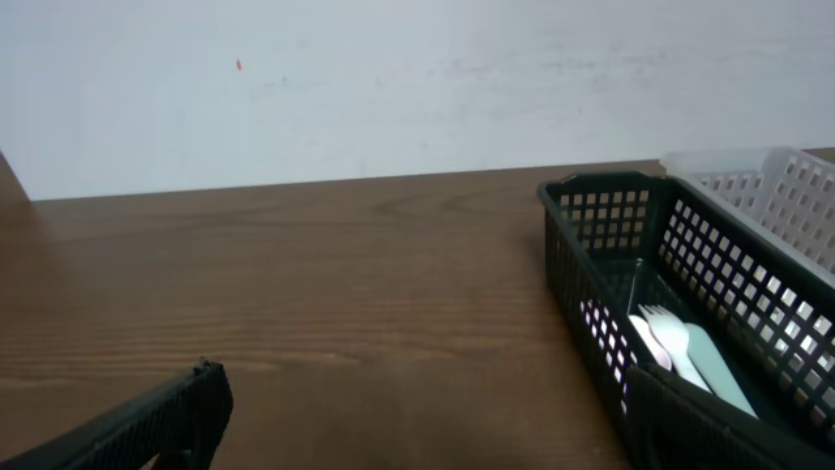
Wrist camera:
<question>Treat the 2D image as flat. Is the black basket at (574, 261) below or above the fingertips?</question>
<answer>Above</answer>
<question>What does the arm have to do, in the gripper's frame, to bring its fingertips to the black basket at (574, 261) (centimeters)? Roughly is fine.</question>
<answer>11 to the right, 8 down, 19 forward</answer>
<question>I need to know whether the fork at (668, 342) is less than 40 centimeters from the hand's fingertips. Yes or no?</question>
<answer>Yes</answer>
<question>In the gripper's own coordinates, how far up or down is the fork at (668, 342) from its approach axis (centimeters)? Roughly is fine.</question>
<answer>13 down</answer>
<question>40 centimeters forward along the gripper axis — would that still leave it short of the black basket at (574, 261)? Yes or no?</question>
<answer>No</answer>
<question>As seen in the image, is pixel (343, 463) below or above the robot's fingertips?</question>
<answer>Below</answer>
